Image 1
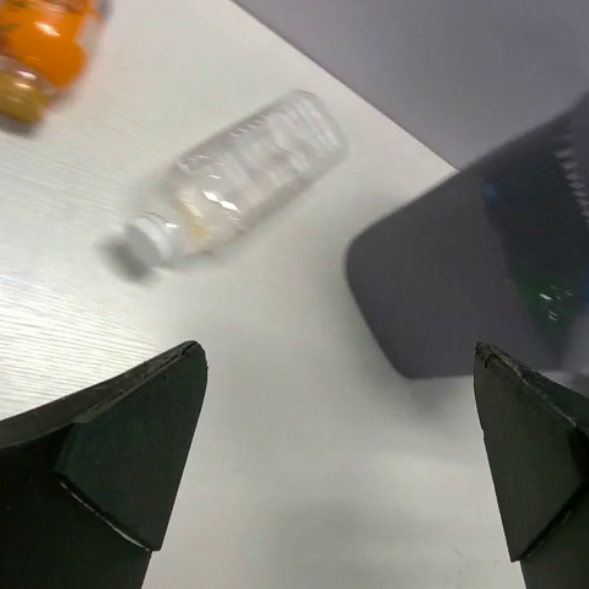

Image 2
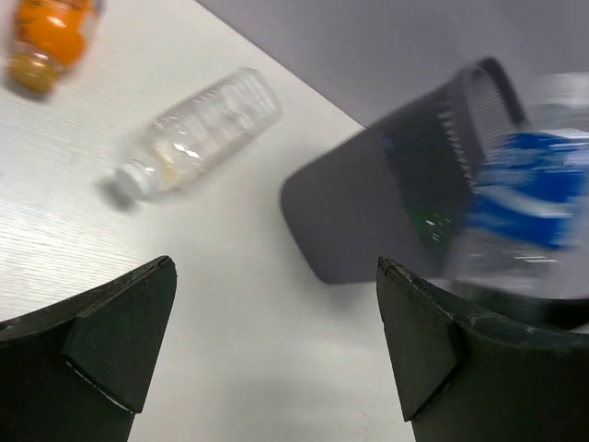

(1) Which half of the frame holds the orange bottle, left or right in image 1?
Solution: left
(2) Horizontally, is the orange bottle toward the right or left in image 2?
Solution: left
